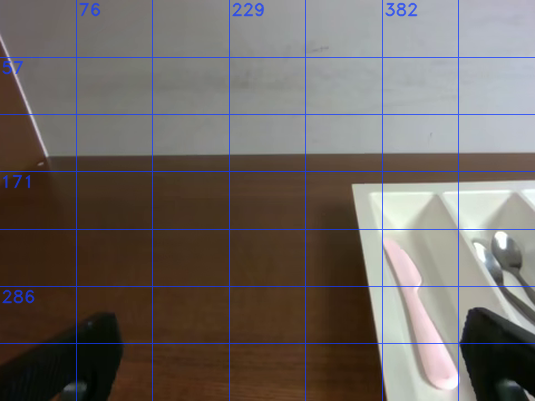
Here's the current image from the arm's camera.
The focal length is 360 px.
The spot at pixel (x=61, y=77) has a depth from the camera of 64.1 centimeters.
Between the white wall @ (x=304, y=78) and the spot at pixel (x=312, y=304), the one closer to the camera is the spot at pixel (x=312, y=304).
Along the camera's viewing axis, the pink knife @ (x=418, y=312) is 30.1 centimeters out.
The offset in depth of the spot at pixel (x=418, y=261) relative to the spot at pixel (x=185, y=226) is -10.2 centimeters.
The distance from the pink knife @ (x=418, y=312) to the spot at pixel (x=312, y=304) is 9.2 centimeters.
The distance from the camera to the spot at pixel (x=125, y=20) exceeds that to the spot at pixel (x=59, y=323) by 23.6 centimeters.
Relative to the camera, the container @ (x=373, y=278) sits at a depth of 28.3 centimeters.
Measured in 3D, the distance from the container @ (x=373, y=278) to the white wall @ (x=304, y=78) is 38.2 centimeters.
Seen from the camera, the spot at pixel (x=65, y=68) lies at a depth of 63.2 centimeters.
